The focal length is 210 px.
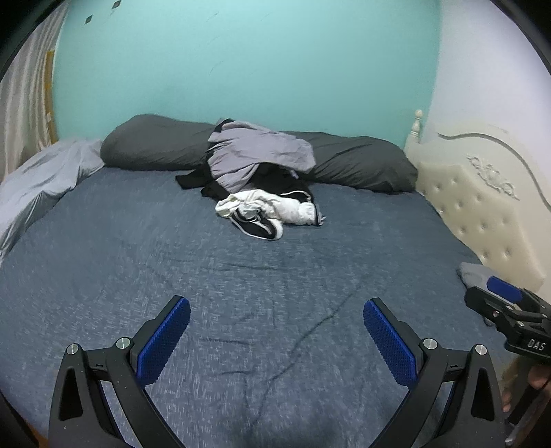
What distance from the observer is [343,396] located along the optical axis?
12.04 inches

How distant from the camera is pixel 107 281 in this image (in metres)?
0.392

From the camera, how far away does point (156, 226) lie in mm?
593

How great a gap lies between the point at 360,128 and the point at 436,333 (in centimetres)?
127.2

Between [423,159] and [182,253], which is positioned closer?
[182,253]

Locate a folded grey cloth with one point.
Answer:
(474,274)

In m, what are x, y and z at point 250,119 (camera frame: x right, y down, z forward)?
(-0.146, -0.685, 1.138)

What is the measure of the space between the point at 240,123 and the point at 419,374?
3.540 ft

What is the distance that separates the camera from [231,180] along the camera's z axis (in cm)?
74.6

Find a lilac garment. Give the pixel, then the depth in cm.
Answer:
(258, 152), 79.1 cm

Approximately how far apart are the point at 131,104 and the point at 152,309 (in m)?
1.300

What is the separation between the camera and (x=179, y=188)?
0.807 meters

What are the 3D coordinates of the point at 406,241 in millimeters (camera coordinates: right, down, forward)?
(552, 31, 769)

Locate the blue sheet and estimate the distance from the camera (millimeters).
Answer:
(241,310), 432 millimeters

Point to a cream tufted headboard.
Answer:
(475, 207)

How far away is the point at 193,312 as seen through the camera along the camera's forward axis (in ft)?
1.311

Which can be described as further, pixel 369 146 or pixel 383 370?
pixel 369 146

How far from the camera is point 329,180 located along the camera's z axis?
106.8cm

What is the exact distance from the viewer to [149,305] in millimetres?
382

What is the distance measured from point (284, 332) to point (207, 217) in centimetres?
44.3

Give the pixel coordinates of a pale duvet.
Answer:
(38,186)

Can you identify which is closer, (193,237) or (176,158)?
(193,237)
